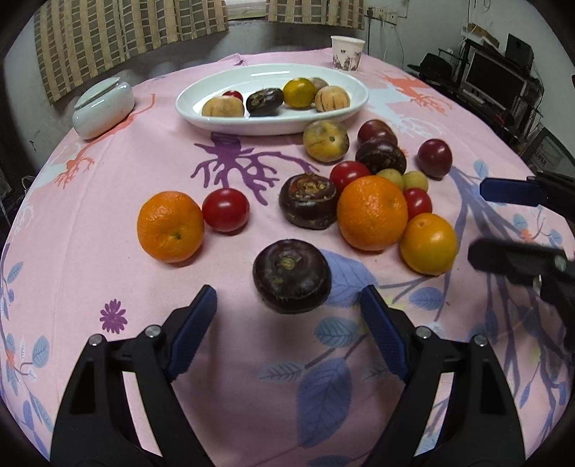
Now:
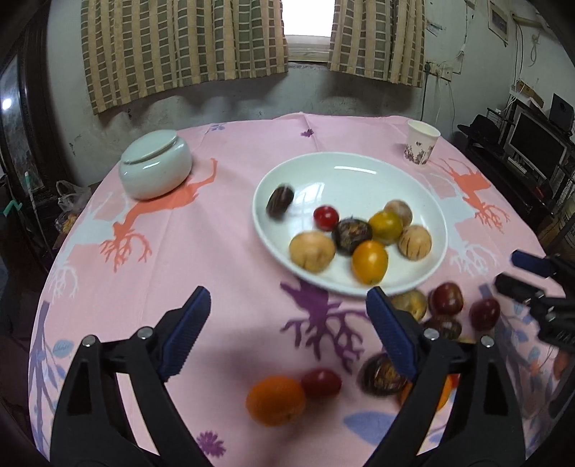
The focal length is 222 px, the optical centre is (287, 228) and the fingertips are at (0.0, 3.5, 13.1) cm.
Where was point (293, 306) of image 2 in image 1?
[203, 155]
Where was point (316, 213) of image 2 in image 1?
[230, 92]
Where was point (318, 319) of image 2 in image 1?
[228, 160]
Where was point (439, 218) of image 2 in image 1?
[360, 88]
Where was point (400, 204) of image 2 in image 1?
[315, 79]
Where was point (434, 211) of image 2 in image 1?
[355, 85]
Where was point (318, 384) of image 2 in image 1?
[220, 208]
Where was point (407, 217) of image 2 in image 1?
[322, 86]
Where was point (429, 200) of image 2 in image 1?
[350, 81]
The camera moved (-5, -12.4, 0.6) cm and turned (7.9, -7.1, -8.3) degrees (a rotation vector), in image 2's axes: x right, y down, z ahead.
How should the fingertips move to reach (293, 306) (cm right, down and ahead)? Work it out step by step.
Same point in image 1: (203, 155)
Lens distortion: too large to triangulate
Estimated depth ~ 20.0 cm
Right of the camera ~ 0.6 cm
Down from the camera ~ 7.5 cm
Offset = (right, down, depth) - fingertips = (0.6, 7.5, 20.0) - (0.0, 3.5, 13.1) = (0.6, 4.0, 6.9) cm
Between the fingers? no
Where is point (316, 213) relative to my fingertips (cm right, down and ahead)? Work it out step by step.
Same point in image 1: (230, 92)
Lens distortion: too large to triangulate
Estimated depth ~ 25.6 cm
Right of the camera = (x - centre x) * depth / focal length = (316 - 287) * 25.6 / 222 = 3.3 cm
Down from the camera = (y - centre y) * depth / focal length = (213 - 228) * 25.6 / 222 = -1.7 cm
Offset = (right, down, depth) - fingertips = (3.3, -1.7, 25.6) - (0.0, 3.5, 13.1) = (3.3, -5.2, 12.5) cm
Between the fingers? no
